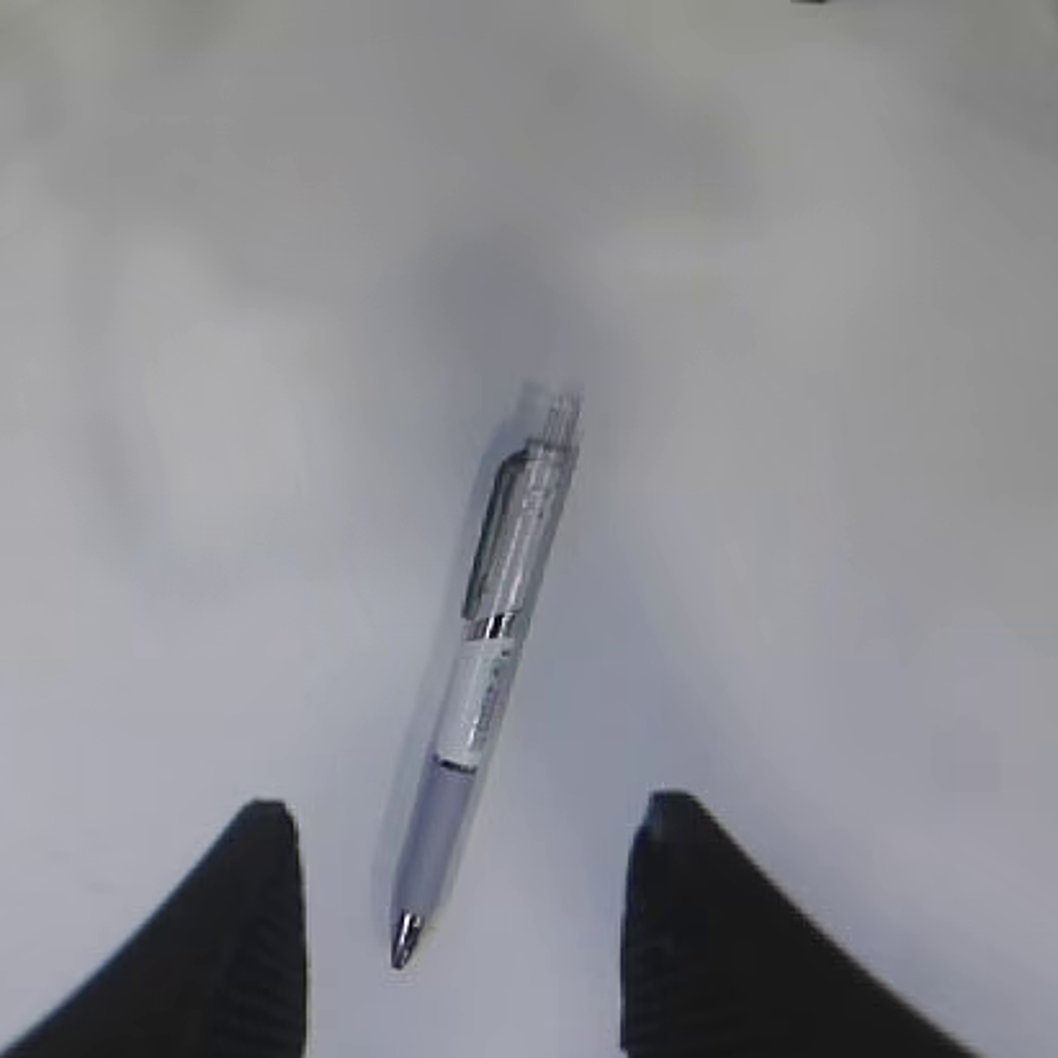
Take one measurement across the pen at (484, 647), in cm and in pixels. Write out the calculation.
Physical span ≈ 15.0 cm
Endpoints: (394, 967), (556, 395)
Span in pixels = sqrt((556 - 394)^2 + (967 - 395)^2) = 594 px
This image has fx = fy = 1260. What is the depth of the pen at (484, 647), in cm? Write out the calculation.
Depth = focal length * physical span / span in pixels = 1260 * 15.0 / 594 = 31.8 cm
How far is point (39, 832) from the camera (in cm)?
34.2
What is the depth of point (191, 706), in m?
0.334
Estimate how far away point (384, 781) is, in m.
0.326
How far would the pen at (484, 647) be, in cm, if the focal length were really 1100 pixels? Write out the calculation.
Depth = focal length * physical span / span in pixels = 1100 * 15.0 / 594 = 27.8 cm
